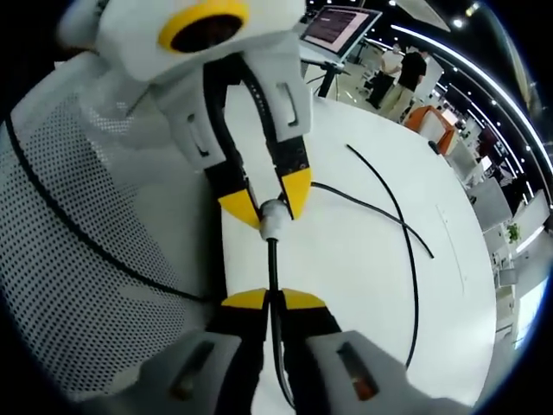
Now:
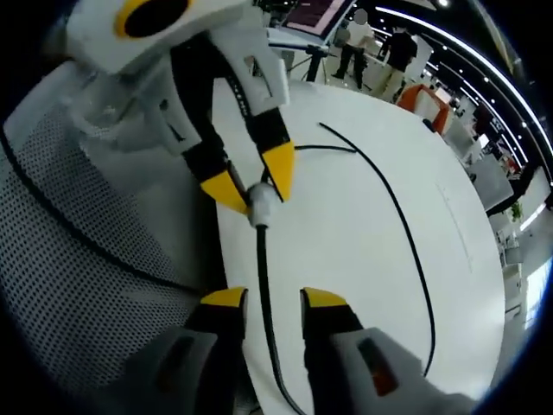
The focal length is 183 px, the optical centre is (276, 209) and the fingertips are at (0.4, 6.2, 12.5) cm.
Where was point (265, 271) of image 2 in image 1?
[275, 281]
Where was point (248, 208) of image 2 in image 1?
[260, 223]
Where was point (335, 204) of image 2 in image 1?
[343, 224]
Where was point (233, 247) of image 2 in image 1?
[237, 255]
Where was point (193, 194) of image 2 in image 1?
[202, 201]
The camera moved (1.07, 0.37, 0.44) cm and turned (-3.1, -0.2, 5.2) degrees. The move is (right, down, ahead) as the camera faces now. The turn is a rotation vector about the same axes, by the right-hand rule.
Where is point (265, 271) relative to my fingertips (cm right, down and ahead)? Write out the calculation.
Same point in image 1: (275, 281)
Lens distortion: too large to triangulate
Estimated depth ≈ 11.2 cm
Right of the camera ≈ -0.7 cm
Down from the camera ≈ 4.0 cm
From the fingertips = (right, down, depth) − fingertips = (-0.7, 4.0, 11.2) − (0.4, 6.2, 12.5) = (-1.1, -2.2, -1.3) cm
Between the fingers? no
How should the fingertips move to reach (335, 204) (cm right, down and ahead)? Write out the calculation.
Same point in image 1: (343, 224)
Lens distortion: small
Corrected for the turn = (343, 224) rotated by (3.1, 0.2, -5.2) degrees = (344, 208)
Disparity in x = 344 − 335 = 9 px, too small to triangulate
Estimated depth ≈ 26.3 cm
Right of the camera ≈ 8.8 cm
Down from the camera ≈ -0.7 cm
From the fingertips = (right, down, depth) − fingertips = (8.8, -0.7, 26.3) − (0.4, 6.2, 12.5) = (8.4, -6.9, 13.8) cm
Between the fingers? no
